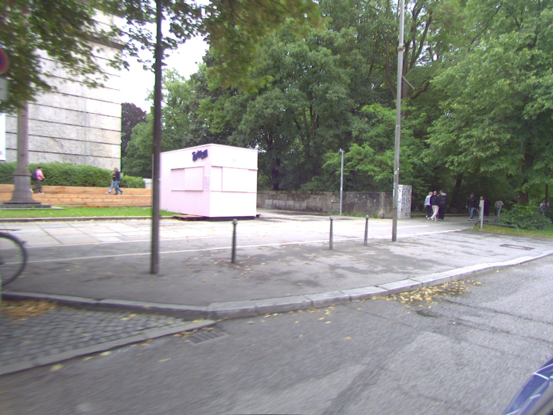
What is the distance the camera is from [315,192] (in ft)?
79.7

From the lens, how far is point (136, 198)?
21309mm

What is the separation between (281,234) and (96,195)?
14.2m

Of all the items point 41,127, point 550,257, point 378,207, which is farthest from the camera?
point 41,127

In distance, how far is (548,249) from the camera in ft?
35.4

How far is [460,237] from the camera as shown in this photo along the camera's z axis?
12.9 meters

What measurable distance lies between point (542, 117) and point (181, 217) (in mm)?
17026

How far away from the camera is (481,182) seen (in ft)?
109

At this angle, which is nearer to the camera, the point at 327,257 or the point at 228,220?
the point at 327,257

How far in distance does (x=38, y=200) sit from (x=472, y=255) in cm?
1984

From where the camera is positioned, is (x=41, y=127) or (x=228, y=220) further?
(x=41, y=127)

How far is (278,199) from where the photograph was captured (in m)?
26.8

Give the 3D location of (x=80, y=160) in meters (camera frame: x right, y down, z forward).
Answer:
(-15.27, -3.55, 26.40)

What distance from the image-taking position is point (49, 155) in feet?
82.1

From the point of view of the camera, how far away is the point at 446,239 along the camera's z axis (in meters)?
12.2

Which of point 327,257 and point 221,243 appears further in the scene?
point 221,243

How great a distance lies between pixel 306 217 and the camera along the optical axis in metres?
17.9

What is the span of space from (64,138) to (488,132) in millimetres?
27571

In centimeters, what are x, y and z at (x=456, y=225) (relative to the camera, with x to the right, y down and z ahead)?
(917, 87, 1771)

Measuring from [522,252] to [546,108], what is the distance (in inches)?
293

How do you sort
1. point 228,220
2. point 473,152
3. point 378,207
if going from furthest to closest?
point 378,207, point 473,152, point 228,220

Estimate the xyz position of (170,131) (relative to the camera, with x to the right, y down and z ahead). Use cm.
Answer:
(-1644, -1138, 5294)

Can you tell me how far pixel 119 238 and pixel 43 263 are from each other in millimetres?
3046
